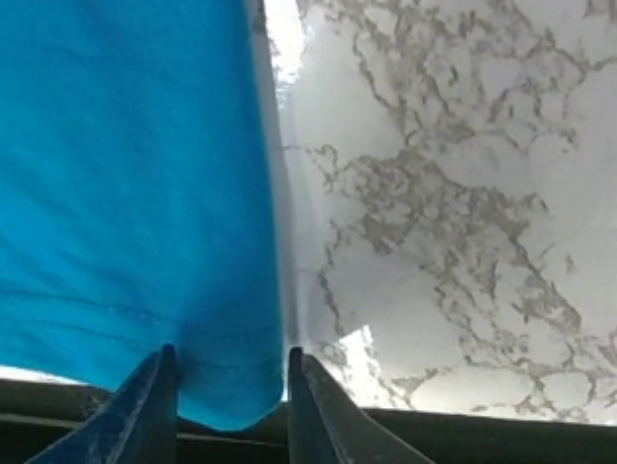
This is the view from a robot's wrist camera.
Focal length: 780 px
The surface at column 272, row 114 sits 12.5 centimetres from the camera.
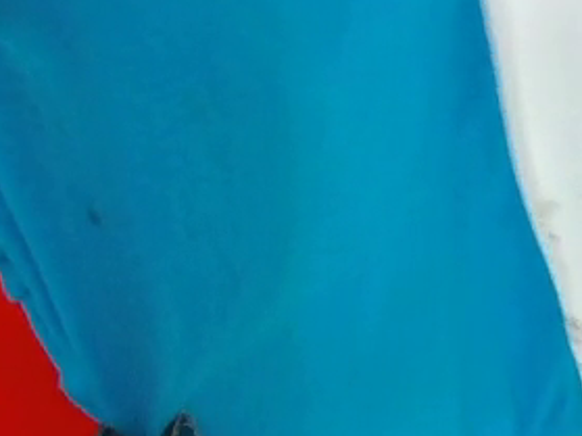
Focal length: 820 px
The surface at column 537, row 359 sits 30.9 centimetres from the camera.
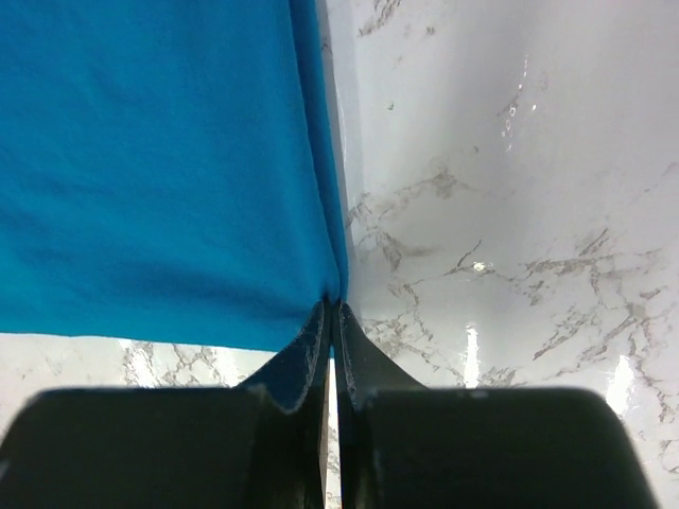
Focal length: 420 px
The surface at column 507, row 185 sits 12.0 centimetres from the camera.
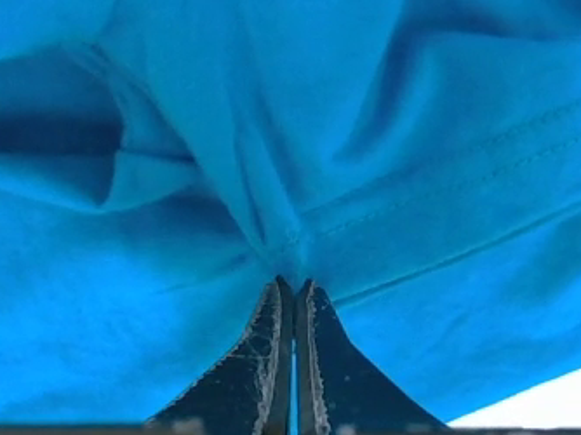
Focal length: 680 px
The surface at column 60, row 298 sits 15.2 centimetres from the camera.
